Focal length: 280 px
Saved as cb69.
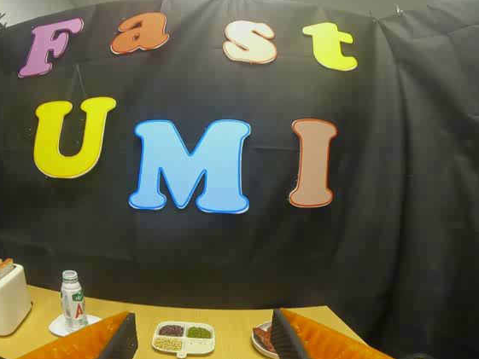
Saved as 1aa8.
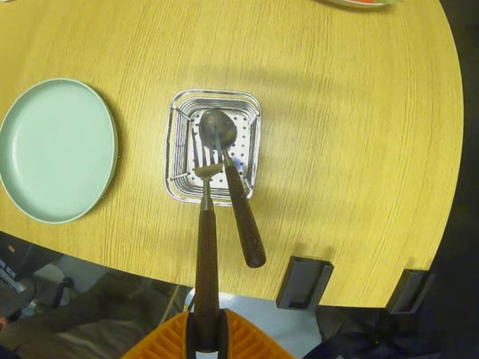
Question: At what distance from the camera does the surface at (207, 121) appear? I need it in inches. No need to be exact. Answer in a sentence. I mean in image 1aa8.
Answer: It's 11 in away.

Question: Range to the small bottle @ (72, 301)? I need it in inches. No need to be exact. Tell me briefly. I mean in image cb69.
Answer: About 21 in.

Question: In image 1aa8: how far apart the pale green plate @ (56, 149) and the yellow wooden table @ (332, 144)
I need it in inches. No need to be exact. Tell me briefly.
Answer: About 14 in.

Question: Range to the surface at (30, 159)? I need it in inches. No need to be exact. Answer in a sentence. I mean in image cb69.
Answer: The surface at (30, 159) sits about 31 in away.

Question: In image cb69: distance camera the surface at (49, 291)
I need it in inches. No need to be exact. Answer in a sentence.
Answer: Its depth is about 29 in.

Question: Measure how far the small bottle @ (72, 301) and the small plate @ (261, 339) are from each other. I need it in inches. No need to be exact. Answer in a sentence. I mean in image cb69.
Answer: I get 19 in.

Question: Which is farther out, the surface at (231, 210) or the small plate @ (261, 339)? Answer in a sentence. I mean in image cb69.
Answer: It would be the surface at (231, 210).

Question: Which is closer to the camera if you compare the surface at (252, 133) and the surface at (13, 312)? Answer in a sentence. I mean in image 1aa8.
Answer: That's the surface at (252, 133).

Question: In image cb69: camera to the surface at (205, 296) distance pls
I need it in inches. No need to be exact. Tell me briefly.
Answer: 32 in from the camera.

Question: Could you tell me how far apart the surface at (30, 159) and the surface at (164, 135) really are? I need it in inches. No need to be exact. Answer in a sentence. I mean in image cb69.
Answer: It's about 20 in.

